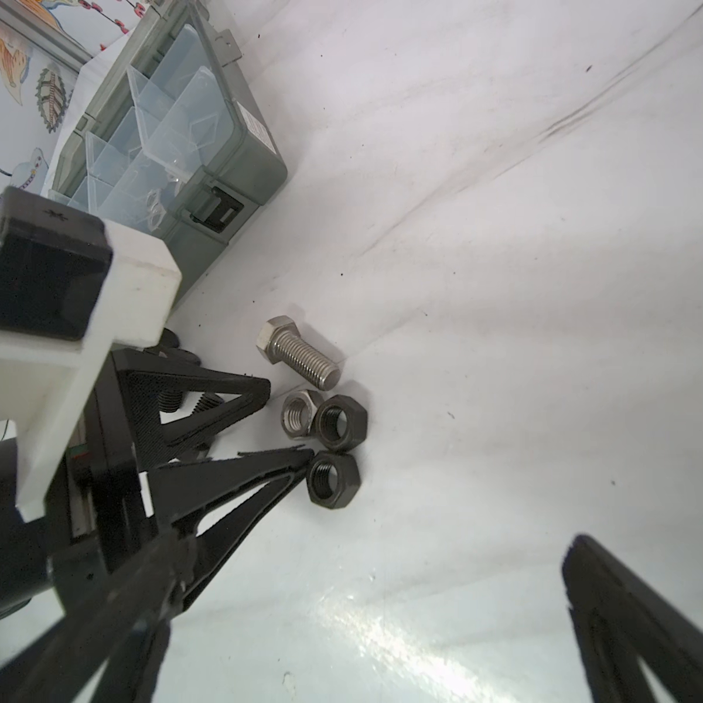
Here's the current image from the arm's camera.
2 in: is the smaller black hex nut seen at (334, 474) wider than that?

No.

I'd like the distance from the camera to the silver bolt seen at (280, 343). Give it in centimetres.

Around 21.9 cm.

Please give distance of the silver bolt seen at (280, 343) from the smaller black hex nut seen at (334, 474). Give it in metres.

Around 0.072 m.

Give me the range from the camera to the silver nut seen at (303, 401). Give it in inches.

Around 8.4 in.

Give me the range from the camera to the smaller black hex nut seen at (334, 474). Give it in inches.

Around 7.7 in.

